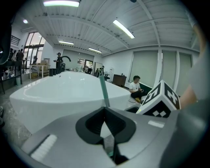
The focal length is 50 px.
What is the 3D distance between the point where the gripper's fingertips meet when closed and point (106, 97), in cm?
7.5

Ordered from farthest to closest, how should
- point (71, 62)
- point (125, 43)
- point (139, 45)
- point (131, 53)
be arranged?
1. point (71, 62)
2. point (131, 53)
3. point (125, 43)
4. point (139, 45)

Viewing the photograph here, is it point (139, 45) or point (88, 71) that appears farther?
point (88, 71)

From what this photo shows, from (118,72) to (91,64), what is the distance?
314.4cm

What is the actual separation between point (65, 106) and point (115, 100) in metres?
0.22

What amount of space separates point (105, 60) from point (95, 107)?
17.681 feet

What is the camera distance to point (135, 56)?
2.54m

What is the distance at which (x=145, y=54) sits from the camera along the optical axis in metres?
2.06

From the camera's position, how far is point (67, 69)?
4.12 m

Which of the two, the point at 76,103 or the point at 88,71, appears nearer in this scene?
the point at 76,103

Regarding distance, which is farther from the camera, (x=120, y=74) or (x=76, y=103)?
(x=120, y=74)

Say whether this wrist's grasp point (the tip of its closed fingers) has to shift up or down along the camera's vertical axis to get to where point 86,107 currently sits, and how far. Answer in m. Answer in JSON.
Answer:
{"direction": "down", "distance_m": 0.034}

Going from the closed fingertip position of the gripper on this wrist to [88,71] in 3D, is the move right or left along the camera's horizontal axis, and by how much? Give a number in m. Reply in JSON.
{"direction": "left", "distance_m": 1.596}

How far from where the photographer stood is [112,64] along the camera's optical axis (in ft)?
13.37

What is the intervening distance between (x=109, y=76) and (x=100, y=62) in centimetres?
231.7

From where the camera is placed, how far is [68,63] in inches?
157.71

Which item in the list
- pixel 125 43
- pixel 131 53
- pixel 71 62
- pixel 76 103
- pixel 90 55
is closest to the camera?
pixel 76 103

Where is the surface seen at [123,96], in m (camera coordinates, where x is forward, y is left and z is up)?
(0.281, -0.113, -0.071)

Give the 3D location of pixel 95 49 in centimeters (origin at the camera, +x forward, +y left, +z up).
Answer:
(352.1, 72.5, 279.5)

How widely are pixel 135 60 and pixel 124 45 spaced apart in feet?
4.11

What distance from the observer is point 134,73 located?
2732 mm

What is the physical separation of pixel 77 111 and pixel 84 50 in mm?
5633

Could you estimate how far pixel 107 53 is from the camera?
4407 mm

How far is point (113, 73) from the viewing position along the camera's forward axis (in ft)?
13.25

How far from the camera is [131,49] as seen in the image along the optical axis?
2664mm

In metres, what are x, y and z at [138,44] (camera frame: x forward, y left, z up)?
(2.046, -1.944, 2.268)

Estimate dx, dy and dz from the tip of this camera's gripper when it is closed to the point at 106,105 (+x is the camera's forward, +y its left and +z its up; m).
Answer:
(0.079, -0.003, -0.031)
